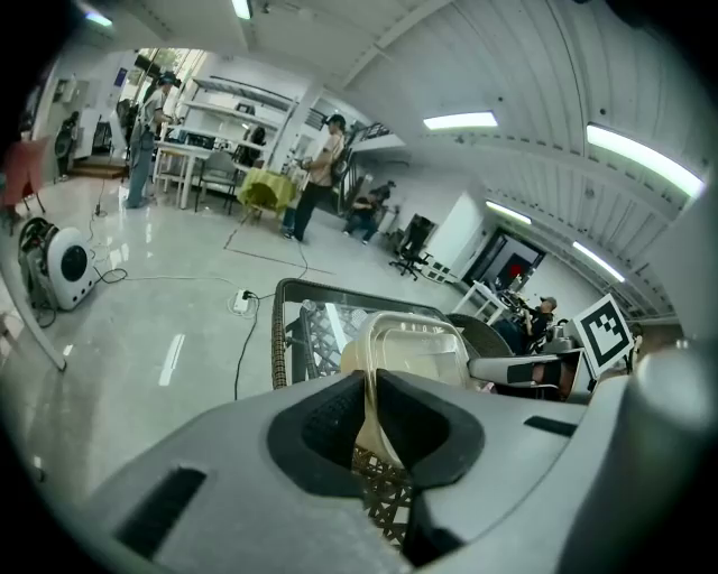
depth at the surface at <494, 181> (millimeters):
2743
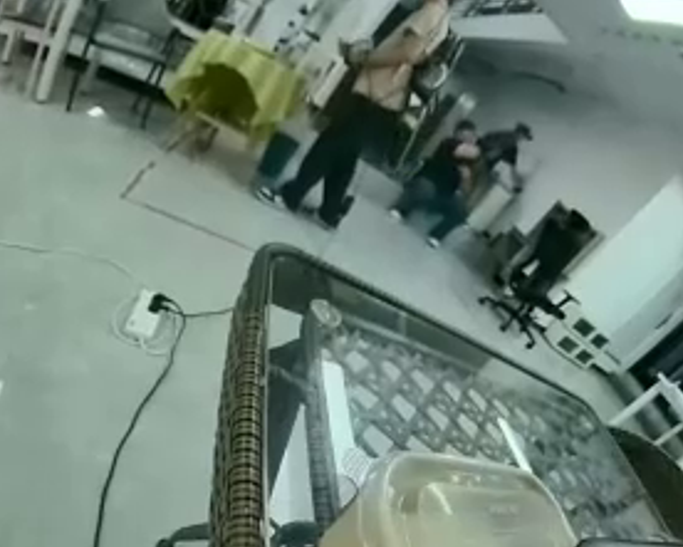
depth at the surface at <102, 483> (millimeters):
638
